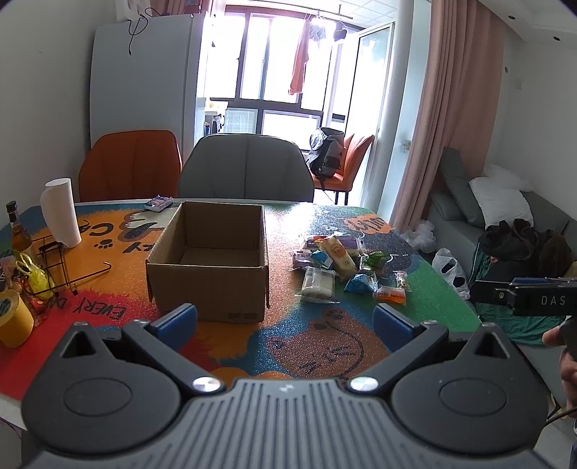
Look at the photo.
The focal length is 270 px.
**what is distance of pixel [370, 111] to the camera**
Maybe 84.0 in.

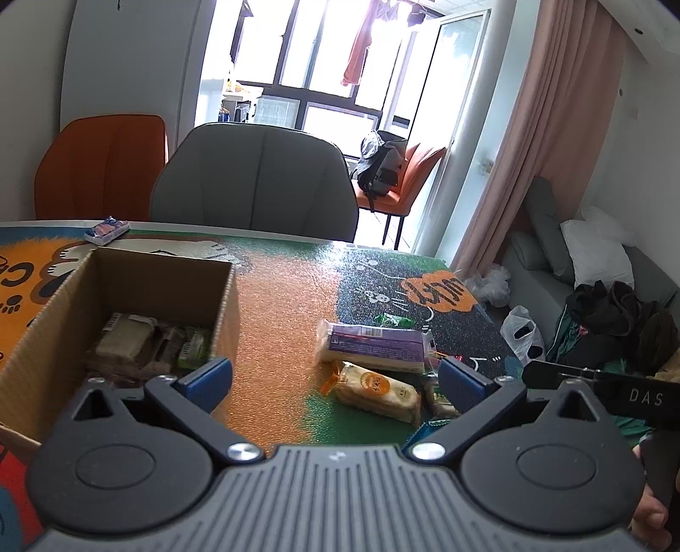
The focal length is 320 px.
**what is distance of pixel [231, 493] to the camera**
Maybe 1.8 in.

